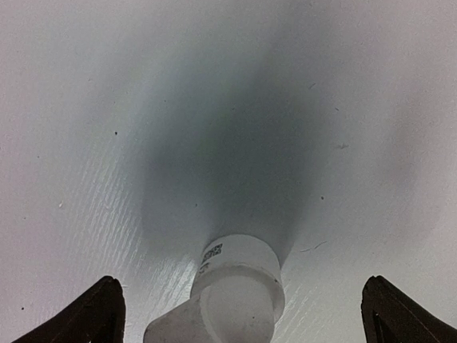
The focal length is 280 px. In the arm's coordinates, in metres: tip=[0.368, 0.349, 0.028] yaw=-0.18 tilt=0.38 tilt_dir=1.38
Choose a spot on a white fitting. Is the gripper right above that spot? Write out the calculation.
White fitting: pixel (236, 285)
Going straight down, the gripper lands at: (255, 295)
Offset right in the picture: about -0.007 m
Offset up in the picture: about 0.009 m
Picture right, in the arm's axes = (cos(yaw), sin(yaw)) = (cos(-0.18), sin(-0.18)) = (0.984, -0.179)
Picture up, in the arm's axes = (-sin(yaw), cos(yaw)) = (0.179, 0.984)
Move = offset right * picture right + offset up * picture up = -0.007 * (0.984, -0.179) + 0.009 * (0.179, 0.984) = (-0.005, 0.010) m
New position = tip + move = (0.368, 0.349) + (-0.005, 0.010) = (0.363, 0.359) m
Distance to move = sqrt((-0.005)^2 + 0.010^2) = 0.011 m
Lined up (within 0.02 m)? 0.011 < 0.02, so yes
